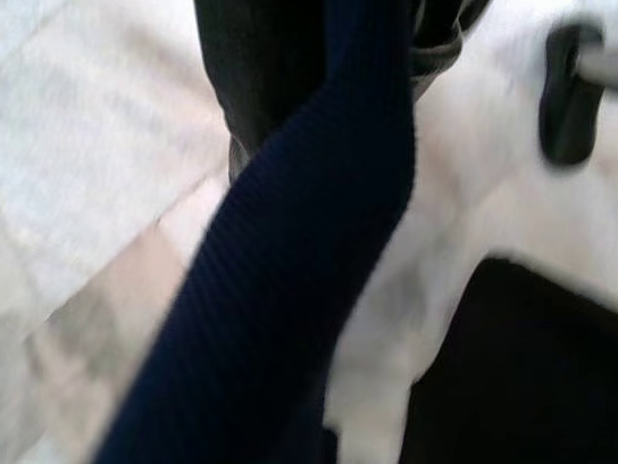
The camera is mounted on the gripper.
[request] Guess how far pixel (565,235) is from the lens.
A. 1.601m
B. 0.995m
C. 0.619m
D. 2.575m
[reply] C
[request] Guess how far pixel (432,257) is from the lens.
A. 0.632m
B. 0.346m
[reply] A
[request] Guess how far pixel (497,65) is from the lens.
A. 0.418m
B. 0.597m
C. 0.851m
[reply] B
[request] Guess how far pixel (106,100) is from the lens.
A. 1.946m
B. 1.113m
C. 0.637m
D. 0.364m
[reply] C
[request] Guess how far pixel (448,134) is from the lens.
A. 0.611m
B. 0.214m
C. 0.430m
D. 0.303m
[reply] A
